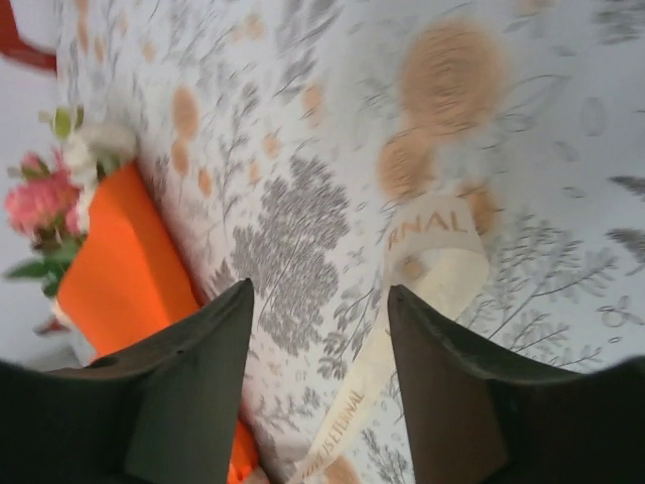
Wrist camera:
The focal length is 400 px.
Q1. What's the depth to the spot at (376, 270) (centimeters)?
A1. It's roughly 21.8 centimeters from the lens.

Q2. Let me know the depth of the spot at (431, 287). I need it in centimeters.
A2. Somewhere near 19.7 centimeters.

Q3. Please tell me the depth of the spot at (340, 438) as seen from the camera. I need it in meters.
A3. Roughly 0.286 meters from the viewpoint.

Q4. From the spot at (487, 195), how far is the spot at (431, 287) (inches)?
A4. Just about 2.2 inches.

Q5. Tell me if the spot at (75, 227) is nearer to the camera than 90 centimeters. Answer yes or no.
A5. Yes

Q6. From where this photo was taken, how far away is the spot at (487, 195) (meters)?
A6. It's about 0.165 meters away.

